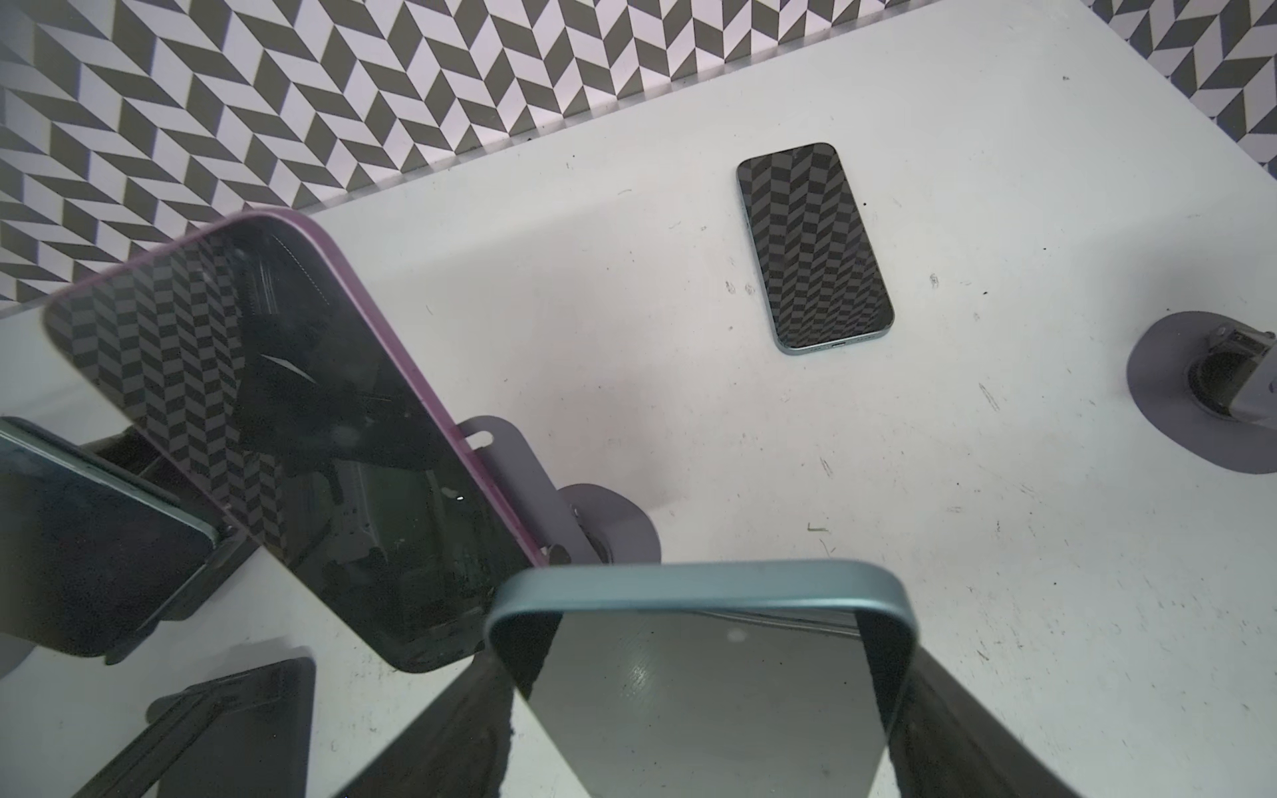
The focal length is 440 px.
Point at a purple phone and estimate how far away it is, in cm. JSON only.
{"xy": [233, 336], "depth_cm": 11.3}
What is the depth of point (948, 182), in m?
0.305
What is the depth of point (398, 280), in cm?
33.3
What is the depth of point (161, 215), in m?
0.358
